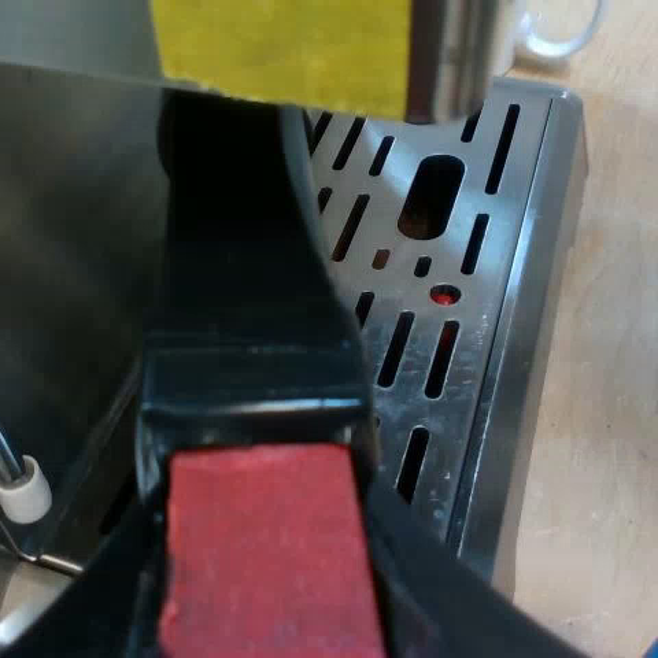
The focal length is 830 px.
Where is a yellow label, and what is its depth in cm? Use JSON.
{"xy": [333, 55], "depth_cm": 7.9}
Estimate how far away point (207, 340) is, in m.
0.094
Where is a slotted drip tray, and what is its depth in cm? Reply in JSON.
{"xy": [448, 220], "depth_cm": 32.2}
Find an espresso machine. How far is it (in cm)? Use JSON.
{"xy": [17, 181], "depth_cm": 19.1}
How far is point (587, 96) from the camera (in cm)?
47.2
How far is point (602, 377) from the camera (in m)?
0.335
